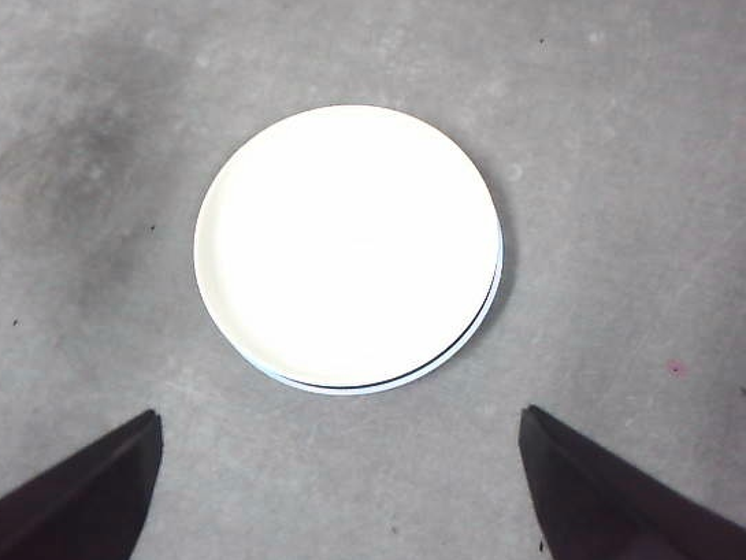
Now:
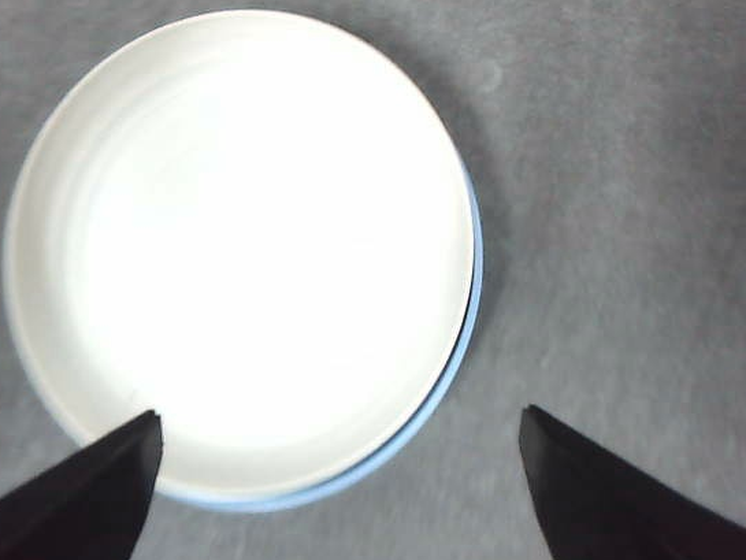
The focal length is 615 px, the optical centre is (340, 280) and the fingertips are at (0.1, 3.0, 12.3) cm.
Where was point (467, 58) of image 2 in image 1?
[501, 160]
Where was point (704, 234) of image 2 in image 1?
[640, 276]
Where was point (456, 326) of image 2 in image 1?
[476, 309]
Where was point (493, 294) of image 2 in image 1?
[504, 297]
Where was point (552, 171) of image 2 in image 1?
[549, 230]
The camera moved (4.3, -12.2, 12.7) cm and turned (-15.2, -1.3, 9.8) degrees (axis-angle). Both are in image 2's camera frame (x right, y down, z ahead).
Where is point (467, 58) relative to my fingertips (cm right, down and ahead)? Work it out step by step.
In image 1: (501, 160)
Lens distortion: small
With the camera's turn undone = (501, 160) rotated by (15.2, 1.3, -9.8) degrees = (493, -55)
Disparity in y = -55 - 58 = -113 px
Pixels from centre = -55 - 280 = -335 px
Depth = (focal length * move down - pixels from centre * move ahead) / disparity = (615 * (-12.2) - (-335) * 12.7) / (-113) = (-7503 - (-4254.5)) / (-113) = -3248.5 / (-113) = 28.7 cm
Right of the camera = (x - centre x) * depth / focal length = (467 - 340) * 28.7 / 615 = 5.9 cm
Down from the camera = (y - centre y) * depth / focal length = (58 - 280) * 28.7 / 615 = -10.4 cm
Offset = (right, down, depth) - fingertips = (5.9, -10.4, 28.7) - (0.1, 3.0, 12.3) = (5.8, -13.4, 16.4) cm
Between the fingers? no
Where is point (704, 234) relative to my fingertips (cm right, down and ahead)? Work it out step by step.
In image 1: (640, 276)
Lens distortion: small
With the camera's turn undone = (640, 276) rotated by (15.2, 1.3, -9.8) degrees = (653, 52)
Disparity in y = 52 - 234 = -182 px
Pixels from centre = 52 - 280 = -228 px
Depth = (focal length * move down - pixels from centre * move ahead) / disparity = (615 * (-12.2) - (-228) * 12.7) / (-182) = (-7503 - (-2895.6)) / (-182) = -4607.4 / (-182) = 25.3 cm
Right of the camera: about 14.8 cm
Down from the camera: about -1.9 cm
Offset = (right, down, depth) - fingertips = (14.8, -1.9, 25.3) - (0.1, 3.0, 12.3) = (14.7, -4.9, 13.0) cm
Between the fingers? no
